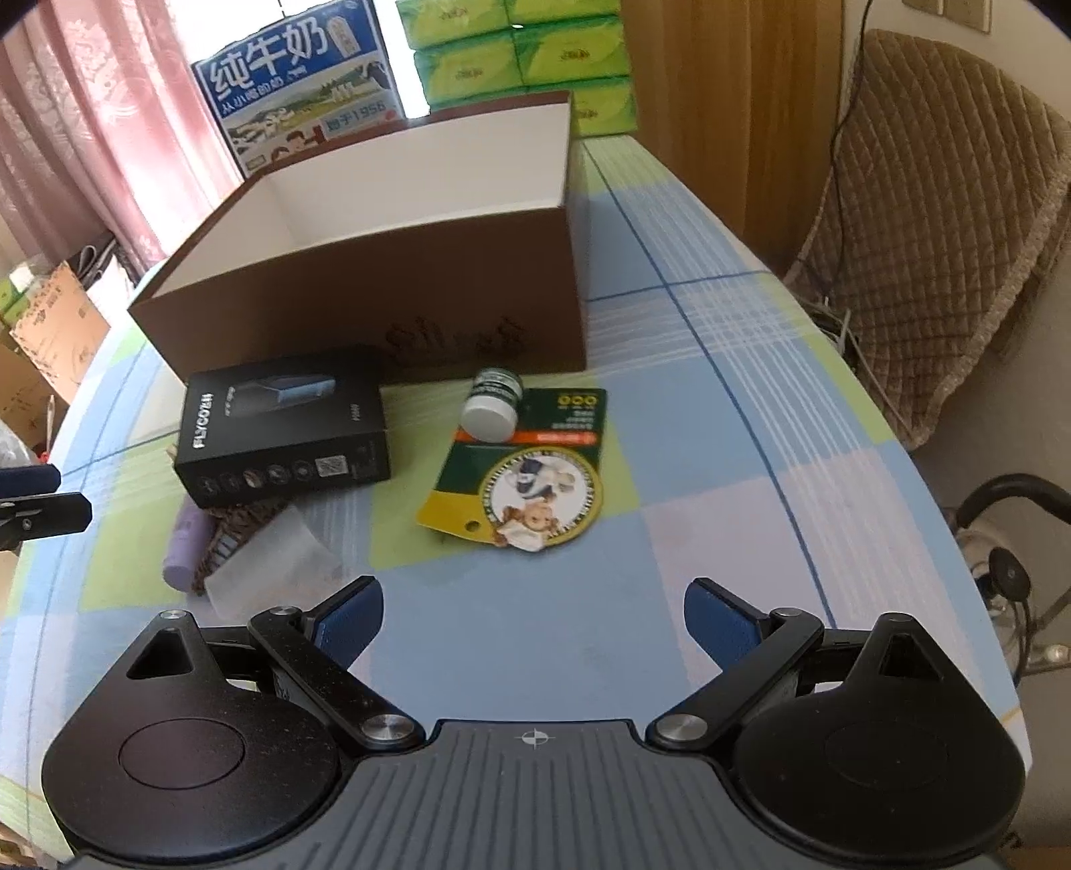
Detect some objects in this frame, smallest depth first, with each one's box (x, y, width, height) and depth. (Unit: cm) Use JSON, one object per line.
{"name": "brown cardboard box", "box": [131, 92, 456, 288], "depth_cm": 24.5}
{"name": "white tissue", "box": [205, 505, 140, 119], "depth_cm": 24.5}
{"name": "black product box", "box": [175, 350, 215, 158], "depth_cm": 25.8}
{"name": "green and yellow packet", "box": [416, 389, 190, 163], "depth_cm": 27.3}
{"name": "purple tube", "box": [162, 496, 54, 96], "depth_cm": 27.5}
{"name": "small pill bottle", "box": [460, 367, 63, 76], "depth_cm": 27.9}
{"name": "green tissue pack", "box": [513, 16, 117, 69], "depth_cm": 45.1}
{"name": "green and yellow packet", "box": [414, 30, 109, 74], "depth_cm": 48.2}
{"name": "green and yellow packet", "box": [528, 76, 109, 62], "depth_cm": 51.5}

